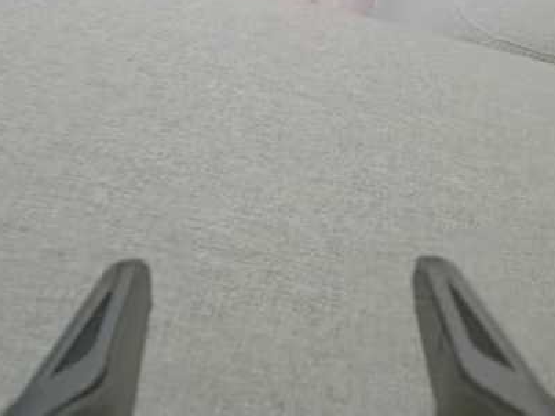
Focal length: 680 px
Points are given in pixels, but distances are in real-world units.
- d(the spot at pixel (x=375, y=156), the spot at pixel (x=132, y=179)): 0.10 m
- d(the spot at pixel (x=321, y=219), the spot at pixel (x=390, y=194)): 0.04 m
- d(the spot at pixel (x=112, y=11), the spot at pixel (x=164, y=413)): 0.26 m
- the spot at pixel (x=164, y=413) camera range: 0.18 m
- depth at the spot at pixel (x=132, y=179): 0.25 m
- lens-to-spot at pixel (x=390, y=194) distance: 0.27 m
